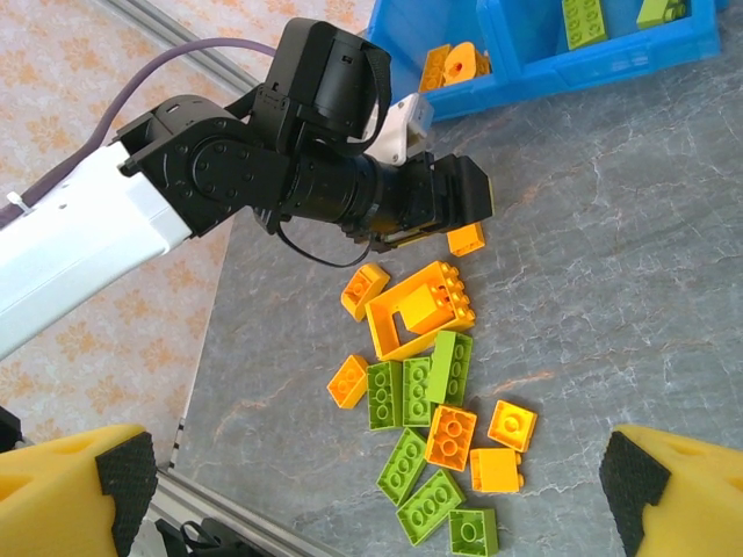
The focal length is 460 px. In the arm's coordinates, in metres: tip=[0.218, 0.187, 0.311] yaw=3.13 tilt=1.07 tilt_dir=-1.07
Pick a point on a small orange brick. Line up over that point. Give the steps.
Small orange brick: at (512, 426)
Spot straight below the gripper: (677, 465)
Gap right in the picture ≈ -0.107 m
Gap up in the picture ≈ 0.031 m
Picture right, in the arm's axes = (cos(yaw), sin(yaw)) = (cos(3.13), sin(3.13)) = (-1.000, 0.012)
Picture up, in the arm's axes = (-sin(yaw), cos(yaw)) = (-0.012, -1.000)
Move = gap right * picture right + gap up * picture up = -0.107 * (-1.000, 0.012) + 0.031 * (-0.012, -1.000) = (0.107, -0.032) m
New position = tip + move = (0.218, 0.187) + (0.107, -0.032) = (0.325, 0.155) m
Length of the move = sqrt(0.107^2 + (-0.032)^2) = 0.112 m
Already lined up (within 0.02 m)? 0.112 >= 0.02, so no
